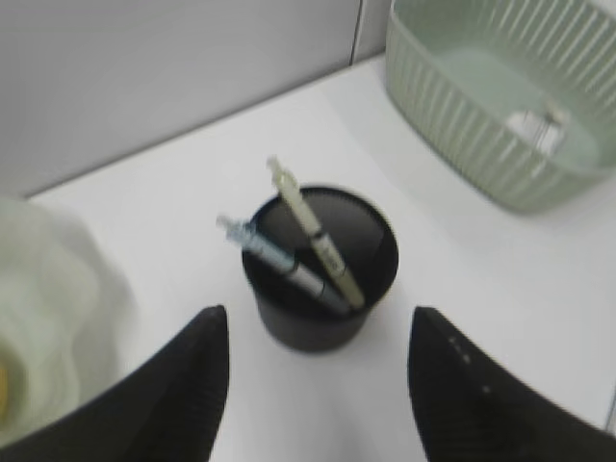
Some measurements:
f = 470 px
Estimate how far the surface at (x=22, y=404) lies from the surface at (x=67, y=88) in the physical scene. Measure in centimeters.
Roughly 20.3 cm in a straight line.
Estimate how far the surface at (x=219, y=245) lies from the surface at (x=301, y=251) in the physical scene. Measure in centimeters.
Roughly 10.4 cm in a straight line.
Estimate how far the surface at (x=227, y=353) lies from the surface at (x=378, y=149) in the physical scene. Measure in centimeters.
Roughly 30.7 cm in a straight line.
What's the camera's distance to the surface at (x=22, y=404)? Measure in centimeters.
30.0 cm from the camera.
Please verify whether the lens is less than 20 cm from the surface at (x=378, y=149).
nope
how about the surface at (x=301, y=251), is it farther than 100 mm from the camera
yep
